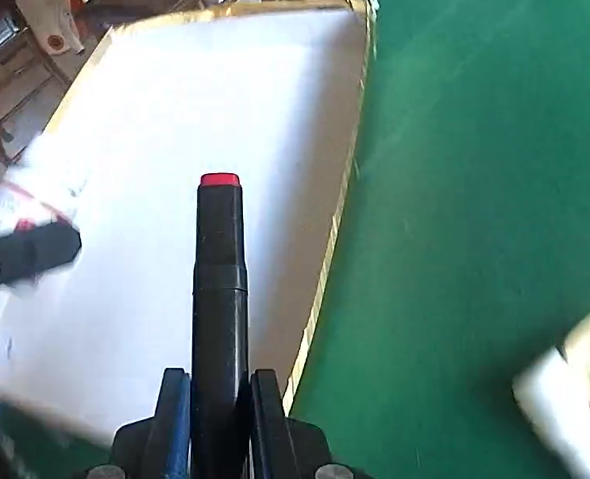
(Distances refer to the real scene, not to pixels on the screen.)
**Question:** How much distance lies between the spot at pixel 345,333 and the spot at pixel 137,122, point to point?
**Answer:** approx. 24.0 cm

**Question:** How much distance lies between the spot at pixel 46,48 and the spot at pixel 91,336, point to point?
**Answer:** approx. 244.7 cm

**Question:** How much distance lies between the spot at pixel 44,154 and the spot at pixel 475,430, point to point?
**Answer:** approx. 22.6 cm

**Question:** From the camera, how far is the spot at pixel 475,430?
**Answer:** approx. 20.9 cm

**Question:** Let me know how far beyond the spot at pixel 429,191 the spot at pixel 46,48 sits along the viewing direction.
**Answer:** approx. 187.9 cm

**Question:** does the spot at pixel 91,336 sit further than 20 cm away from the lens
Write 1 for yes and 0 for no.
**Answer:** 1

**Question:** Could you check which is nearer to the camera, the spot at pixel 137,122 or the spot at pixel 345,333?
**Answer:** the spot at pixel 345,333

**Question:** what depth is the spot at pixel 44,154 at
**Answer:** approx. 17.3 cm

